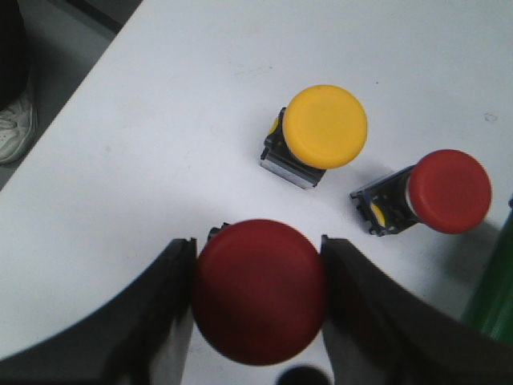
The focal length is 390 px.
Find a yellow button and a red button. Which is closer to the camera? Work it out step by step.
Yellow button: pixel (325, 119), depth ≈ 17.4 cm
Red button: pixel (259, 290), depth ≈ 10.5 cm
Depths: 10.5 < 17.4
Answer: red button
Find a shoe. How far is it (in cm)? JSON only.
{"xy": [18, 116], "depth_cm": 91.5}
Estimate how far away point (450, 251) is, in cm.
25.0
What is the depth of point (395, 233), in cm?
21.0
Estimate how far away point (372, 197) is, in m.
0.211
